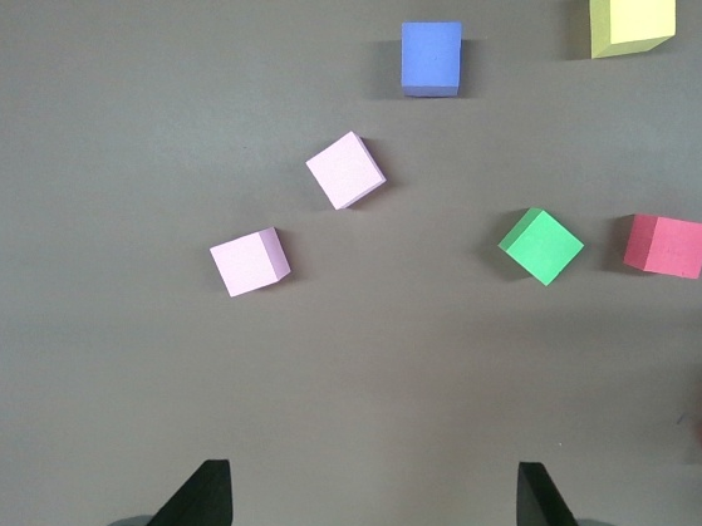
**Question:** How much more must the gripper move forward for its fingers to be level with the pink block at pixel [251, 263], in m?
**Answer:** 0.393 metres.

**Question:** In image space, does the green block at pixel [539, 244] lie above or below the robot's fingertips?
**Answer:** Above.

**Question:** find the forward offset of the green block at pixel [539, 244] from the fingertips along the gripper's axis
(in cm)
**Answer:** 38.0 centimetres.

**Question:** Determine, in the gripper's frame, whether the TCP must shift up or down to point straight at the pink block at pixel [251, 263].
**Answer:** Up.

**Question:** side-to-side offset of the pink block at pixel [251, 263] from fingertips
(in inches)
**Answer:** 6.4 inches to the left.

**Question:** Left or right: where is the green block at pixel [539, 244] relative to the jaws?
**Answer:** Right.

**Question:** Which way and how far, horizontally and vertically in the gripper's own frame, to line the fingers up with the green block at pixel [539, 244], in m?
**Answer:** 0.157 metres to the right, 0.098 metres up.

